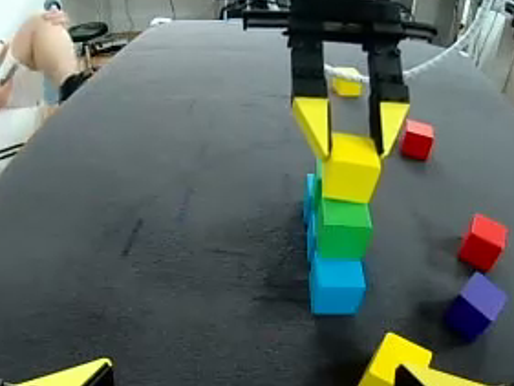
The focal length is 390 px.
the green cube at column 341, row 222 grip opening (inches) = 1.3
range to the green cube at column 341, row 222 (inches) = 8.8
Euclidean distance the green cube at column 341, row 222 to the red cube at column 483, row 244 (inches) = 5.4
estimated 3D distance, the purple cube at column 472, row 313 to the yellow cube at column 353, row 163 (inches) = 5.0
